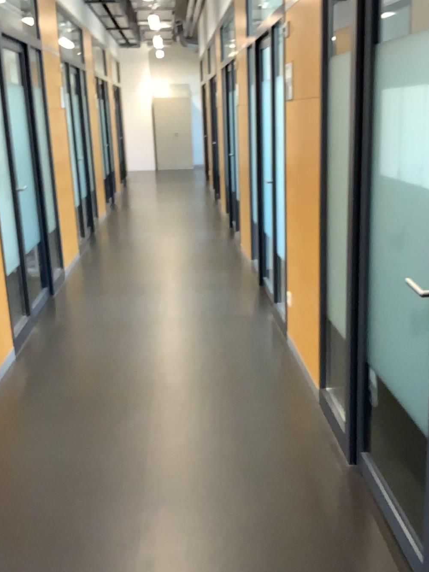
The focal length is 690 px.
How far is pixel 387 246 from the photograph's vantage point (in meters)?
2.55

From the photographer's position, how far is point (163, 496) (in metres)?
2.80

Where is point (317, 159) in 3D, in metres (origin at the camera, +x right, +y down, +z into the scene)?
(0.54, -0.66, 3.59)

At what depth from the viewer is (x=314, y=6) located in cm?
334

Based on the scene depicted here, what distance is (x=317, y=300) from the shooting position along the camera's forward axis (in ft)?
12.2

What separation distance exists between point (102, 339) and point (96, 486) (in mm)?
1895

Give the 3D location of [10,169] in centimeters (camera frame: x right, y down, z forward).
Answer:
(-142, -81, 485)

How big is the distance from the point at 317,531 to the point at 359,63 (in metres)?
1.76

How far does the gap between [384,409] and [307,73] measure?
1733mm

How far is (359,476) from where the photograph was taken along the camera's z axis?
9.39 ft

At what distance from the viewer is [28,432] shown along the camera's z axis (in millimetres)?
3419

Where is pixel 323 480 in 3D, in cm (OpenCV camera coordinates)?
(46, 82, 288)

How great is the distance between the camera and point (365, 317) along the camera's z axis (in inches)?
112

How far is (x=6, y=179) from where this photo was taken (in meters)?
4.81

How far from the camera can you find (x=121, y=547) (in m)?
2.49

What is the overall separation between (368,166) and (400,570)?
1.49m

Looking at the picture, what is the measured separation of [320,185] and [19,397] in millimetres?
2003

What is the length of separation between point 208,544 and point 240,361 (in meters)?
1.81
